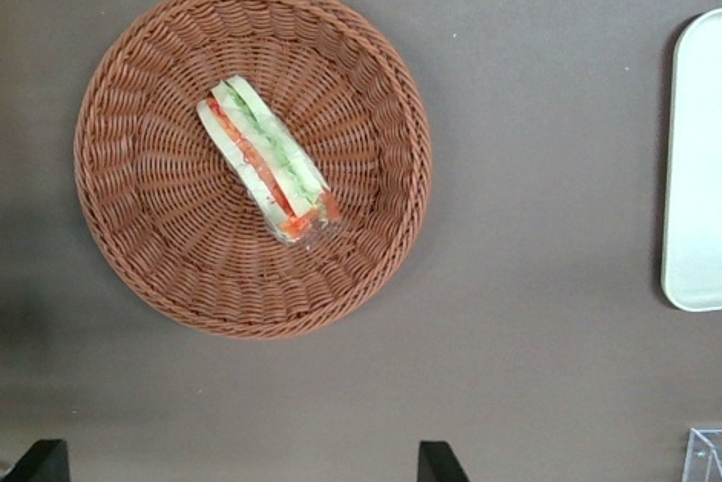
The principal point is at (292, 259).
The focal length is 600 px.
Measured from the gripper fingertips, where does the sandwich sit? Use inches and the camera axes x right, y up, z backward, and give x, y, z. (-0.2, 5.0, -11.0)
